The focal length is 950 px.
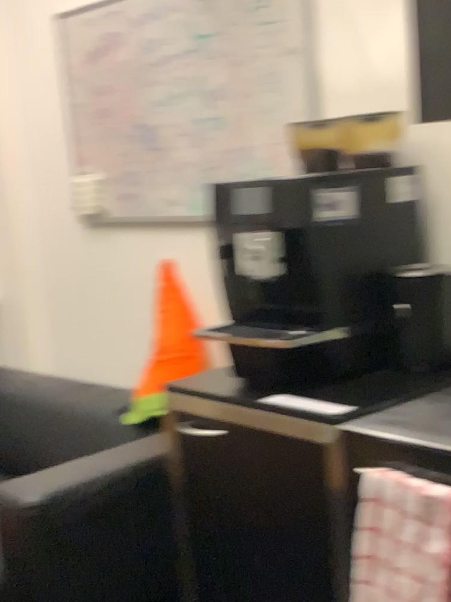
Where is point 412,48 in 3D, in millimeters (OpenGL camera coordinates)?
(339, 455, -1731)

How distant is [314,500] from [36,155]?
226cm

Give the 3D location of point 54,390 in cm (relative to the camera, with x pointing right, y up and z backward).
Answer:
(-61, -32, -342)

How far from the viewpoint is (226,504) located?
1.97 metres

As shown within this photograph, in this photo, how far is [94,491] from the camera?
2.26m

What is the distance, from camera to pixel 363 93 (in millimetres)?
2349

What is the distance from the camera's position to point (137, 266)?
10.5 ft

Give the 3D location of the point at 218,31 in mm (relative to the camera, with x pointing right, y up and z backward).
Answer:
(-21, 775, -2788)

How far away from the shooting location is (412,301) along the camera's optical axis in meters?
2.15

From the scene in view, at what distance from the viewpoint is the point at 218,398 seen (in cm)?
202

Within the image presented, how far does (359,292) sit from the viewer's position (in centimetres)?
218

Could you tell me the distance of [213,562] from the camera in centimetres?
206

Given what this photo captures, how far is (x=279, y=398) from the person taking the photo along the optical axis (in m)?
1.92
